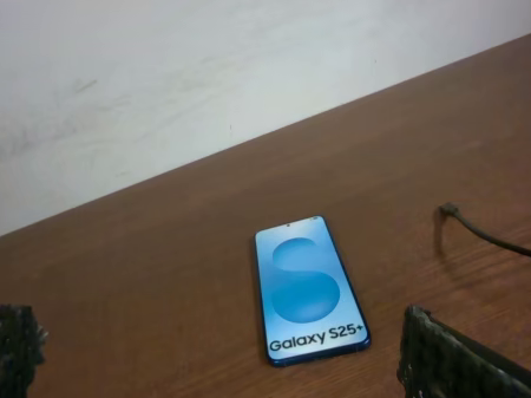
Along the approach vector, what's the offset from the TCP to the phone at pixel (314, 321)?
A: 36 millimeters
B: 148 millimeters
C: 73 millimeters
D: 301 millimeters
B
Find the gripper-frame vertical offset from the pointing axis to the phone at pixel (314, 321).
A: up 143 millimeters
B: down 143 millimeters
B
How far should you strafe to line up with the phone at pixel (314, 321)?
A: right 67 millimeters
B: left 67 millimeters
A
